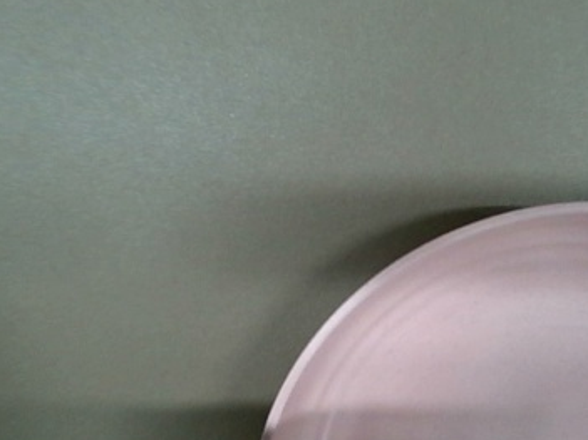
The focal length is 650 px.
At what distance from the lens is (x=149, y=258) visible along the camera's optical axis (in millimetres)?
217

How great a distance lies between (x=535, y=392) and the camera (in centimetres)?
21.1

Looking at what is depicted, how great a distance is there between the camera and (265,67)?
20.9 cm

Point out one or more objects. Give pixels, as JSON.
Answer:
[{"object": "pink plate", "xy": [583, 425]}]

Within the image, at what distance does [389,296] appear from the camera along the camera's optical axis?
20.4 cm

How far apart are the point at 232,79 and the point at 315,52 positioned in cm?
2.8

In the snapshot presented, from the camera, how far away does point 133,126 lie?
0.214 meters

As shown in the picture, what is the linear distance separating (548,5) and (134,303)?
0.162 m

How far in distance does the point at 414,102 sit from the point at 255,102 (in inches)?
1.98

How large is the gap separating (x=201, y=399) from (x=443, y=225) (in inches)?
3.96

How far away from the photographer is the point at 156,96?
21.2 cm

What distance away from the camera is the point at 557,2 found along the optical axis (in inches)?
7.95

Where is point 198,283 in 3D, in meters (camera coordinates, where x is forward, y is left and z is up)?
(0.217, 0.032, -0.021)

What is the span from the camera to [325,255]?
0.213m

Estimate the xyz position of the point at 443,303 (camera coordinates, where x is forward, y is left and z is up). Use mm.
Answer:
(209, -49, -27)
